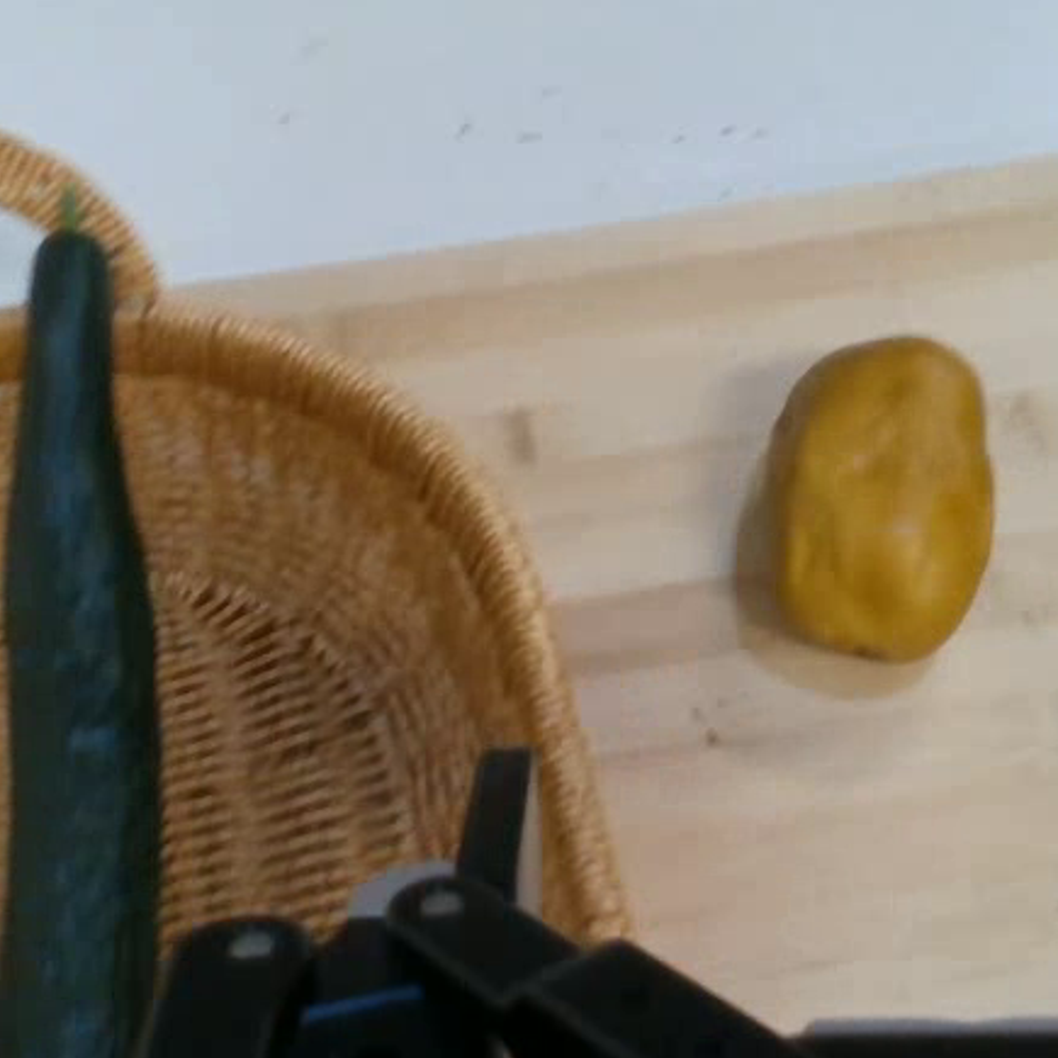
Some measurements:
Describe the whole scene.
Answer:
A woven basket sits on a light wooden surface, with a long dark green cucumber over its left side and a potato lying on the wood to the right. Black gripper parts show along the bottom edge, and a pale, marked surface lies beyond the wood.
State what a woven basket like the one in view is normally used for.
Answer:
It is normally used for holding or carrying things such as food.
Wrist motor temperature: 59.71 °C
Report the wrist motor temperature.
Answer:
59.71 °C
I'm about to grab the yellow-brown potato at (884, 499). How wide is it? Tell me briefly.
Answer:
roughly 6.0 cm
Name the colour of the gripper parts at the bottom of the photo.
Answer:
Mostly black
